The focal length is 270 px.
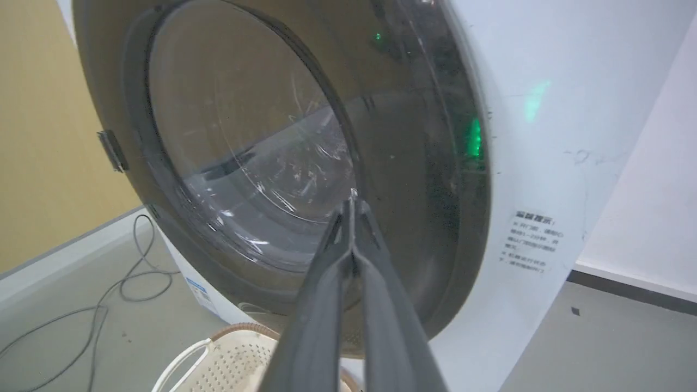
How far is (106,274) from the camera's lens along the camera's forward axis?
2.657 ft

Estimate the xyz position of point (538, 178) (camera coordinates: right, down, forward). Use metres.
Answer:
(0.122, -0.011, 0.166)

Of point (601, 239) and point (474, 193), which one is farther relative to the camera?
point (601, 239)

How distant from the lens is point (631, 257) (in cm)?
60.9

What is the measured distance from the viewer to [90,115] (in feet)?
2.631

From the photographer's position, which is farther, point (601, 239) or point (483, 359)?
point (601, 239)

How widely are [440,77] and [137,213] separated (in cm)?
120.7

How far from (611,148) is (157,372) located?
2.665 feet

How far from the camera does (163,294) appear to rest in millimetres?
737

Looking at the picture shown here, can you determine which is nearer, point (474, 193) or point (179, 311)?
point (474, 193)

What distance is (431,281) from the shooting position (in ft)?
0.675

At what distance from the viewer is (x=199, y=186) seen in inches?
15.45

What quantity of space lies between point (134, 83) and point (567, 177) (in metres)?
0.430

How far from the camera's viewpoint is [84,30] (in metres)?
0.266

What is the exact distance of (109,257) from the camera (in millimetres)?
877

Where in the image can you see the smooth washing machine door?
(245, 164)

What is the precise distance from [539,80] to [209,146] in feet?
1.214

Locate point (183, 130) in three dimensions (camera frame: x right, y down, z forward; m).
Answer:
(-0.220, -0.088, 0.354)
